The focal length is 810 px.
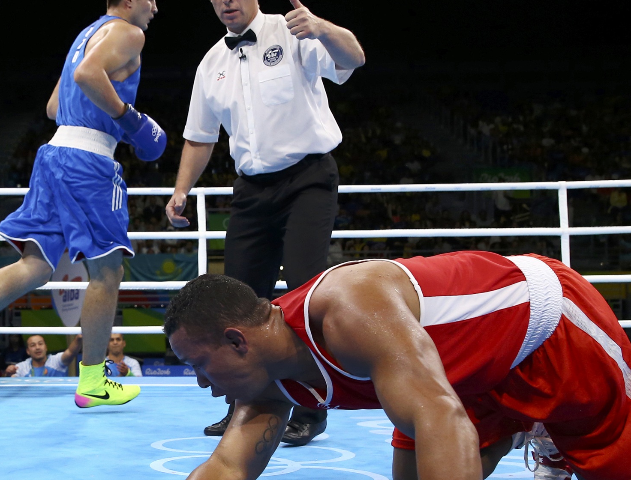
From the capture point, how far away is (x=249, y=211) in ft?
7.93

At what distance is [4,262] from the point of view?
22.7 ft

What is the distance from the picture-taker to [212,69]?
2.55 meters

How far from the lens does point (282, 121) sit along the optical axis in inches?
93.9

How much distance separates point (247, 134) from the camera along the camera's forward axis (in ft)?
7.97

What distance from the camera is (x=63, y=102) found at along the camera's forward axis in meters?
2.87

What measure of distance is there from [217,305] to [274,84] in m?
1.34

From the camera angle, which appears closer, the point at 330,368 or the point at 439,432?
the point at 439,432

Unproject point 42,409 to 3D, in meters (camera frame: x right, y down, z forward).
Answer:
(-0.91, 0.57, 2.67)

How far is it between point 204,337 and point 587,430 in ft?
2.36

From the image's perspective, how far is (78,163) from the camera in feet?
9.07

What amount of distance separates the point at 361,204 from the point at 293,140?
8.40m

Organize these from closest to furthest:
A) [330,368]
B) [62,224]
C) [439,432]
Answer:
[439,432], [330,368], [62,224]

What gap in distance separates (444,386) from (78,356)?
470 cm

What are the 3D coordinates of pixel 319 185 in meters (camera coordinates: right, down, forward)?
(0.01, -0.16, 2.38)

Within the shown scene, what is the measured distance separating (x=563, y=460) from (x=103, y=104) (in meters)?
1.83

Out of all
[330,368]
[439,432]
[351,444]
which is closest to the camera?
[439,432]

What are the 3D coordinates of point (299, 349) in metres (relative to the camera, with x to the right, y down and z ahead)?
(-0.02, 0.17, 1.25)

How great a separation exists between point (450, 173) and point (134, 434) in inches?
390

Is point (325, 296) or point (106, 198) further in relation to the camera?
point (106, 198)

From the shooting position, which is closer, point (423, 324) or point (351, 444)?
point (423, 324)

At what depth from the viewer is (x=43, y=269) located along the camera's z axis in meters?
2.75

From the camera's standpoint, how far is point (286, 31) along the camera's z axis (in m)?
2.45
